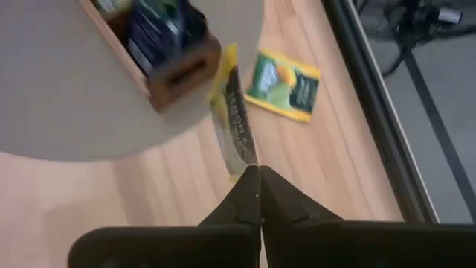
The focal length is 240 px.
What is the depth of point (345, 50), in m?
0.283
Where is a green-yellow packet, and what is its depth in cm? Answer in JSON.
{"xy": [281, 92], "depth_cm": 26.2}
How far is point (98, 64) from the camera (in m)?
0.247
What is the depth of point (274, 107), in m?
0.258
